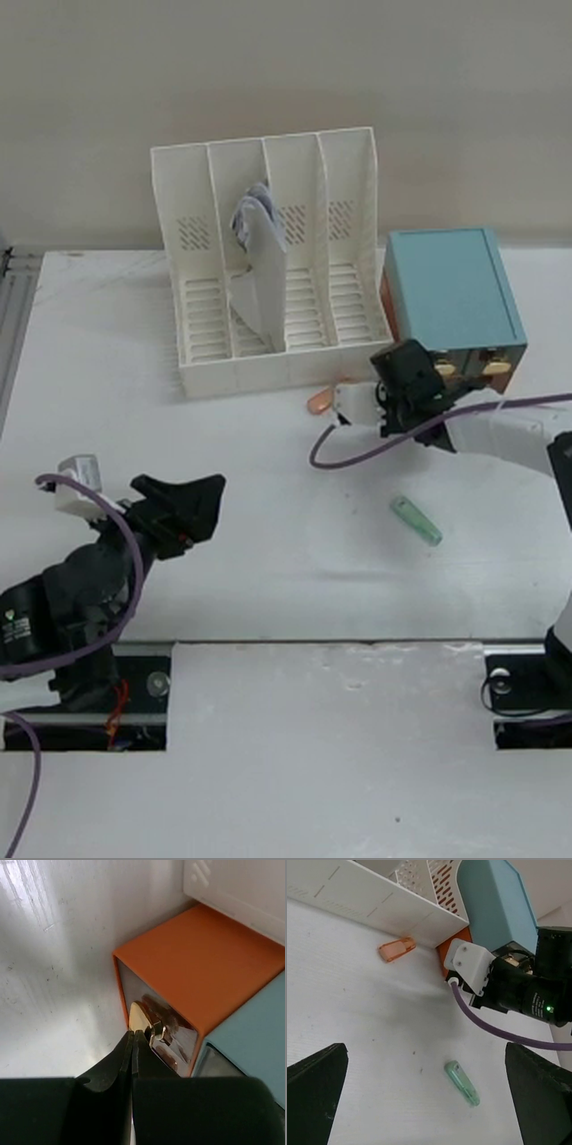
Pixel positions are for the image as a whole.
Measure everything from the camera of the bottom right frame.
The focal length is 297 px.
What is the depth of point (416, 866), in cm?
54.8
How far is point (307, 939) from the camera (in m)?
0.359
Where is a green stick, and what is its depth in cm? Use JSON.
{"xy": [461, 1083], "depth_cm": 46.4}
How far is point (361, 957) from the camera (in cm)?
41.5
